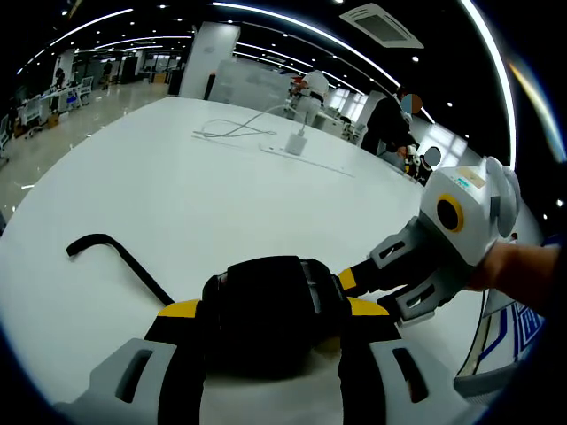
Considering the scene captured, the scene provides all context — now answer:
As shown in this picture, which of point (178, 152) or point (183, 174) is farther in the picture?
point (178, 152)

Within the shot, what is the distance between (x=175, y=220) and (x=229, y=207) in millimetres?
73

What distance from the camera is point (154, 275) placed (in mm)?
136

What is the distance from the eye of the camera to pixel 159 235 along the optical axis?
169mm

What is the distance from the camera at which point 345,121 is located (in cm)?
439.5

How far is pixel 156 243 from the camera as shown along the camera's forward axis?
0.16m

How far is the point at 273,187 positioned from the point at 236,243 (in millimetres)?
146

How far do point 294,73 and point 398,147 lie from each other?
19.272 ft

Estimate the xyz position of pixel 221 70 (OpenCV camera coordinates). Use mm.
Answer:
(-313, -799, 774)

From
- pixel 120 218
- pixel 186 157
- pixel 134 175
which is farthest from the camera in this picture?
pixel 186 157

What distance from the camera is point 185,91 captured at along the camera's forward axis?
3358 millimetres

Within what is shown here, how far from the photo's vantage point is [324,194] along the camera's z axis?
36.7cm

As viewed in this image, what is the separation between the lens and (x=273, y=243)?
0.22m

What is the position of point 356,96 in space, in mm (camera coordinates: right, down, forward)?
(2649, -4045, 5049)

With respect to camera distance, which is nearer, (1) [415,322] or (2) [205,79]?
(1) [415,322]

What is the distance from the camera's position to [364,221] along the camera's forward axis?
34.1 centimetres

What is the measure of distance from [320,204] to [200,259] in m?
0.23

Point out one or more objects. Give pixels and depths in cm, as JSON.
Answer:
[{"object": "tape measure", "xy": [267, 292], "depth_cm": 7.8}]
